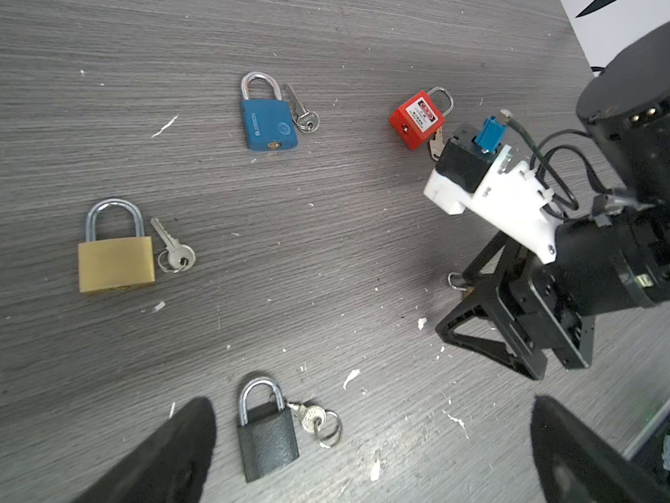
How far left or right should I steer the arm to line up with the red padlock at (415, 120) (cm)? Positive means right.
Answer: 4.9
